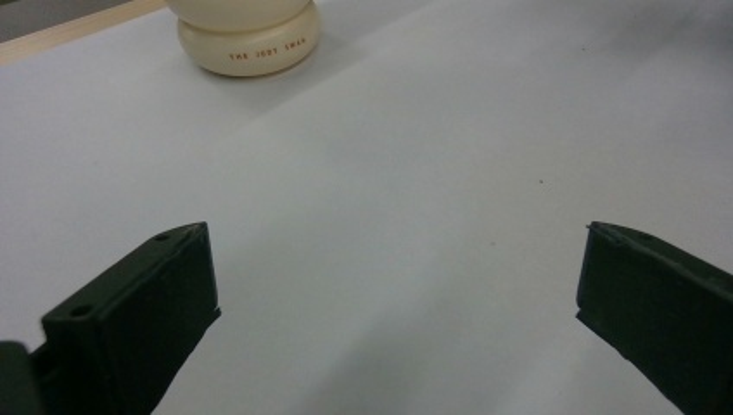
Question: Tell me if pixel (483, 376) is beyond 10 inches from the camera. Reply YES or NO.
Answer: NO.

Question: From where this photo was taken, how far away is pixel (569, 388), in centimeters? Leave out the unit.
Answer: 14.2

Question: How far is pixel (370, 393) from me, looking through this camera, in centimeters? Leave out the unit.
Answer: 14.0

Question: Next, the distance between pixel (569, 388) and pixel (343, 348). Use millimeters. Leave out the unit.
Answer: 88

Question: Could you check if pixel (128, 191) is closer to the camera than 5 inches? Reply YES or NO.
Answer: NO.

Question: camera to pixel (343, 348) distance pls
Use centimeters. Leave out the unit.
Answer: 15.0

